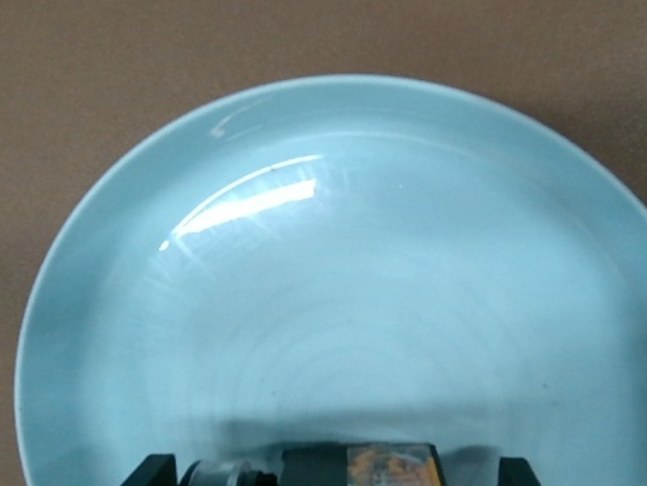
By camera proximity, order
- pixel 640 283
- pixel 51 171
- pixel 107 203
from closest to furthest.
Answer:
1. pixel 640 283
2. pixel 107 203
3. pixel 51 171

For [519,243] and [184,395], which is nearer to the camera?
[519,243]

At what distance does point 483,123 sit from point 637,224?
0.043 meters

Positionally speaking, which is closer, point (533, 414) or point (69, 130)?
point (533, 414)

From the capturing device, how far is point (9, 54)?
6.53 inches

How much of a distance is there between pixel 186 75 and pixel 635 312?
13.4 cm

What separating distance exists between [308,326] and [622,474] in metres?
0.093

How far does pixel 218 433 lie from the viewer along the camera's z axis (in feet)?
0.523

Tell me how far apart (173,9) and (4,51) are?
52mm

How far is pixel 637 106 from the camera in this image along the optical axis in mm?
133

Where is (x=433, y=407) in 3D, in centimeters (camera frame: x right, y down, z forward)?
(3.0, 4.5, 14.5)

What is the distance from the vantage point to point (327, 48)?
0.147 meters

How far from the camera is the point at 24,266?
0.173 meters

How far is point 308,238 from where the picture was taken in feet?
0.480

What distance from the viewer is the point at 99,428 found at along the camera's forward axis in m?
0.164

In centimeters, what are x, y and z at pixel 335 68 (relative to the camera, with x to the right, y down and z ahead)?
(0.4, -4.6, 14.7)

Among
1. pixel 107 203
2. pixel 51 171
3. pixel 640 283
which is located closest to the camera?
pixel 640 283

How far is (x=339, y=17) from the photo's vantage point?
0.146 meters

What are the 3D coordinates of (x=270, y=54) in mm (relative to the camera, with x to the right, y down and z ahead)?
(-14, -50, 151)

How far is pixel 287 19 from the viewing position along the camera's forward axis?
149 mm

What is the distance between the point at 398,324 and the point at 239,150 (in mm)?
61

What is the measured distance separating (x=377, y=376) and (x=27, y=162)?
119 mm
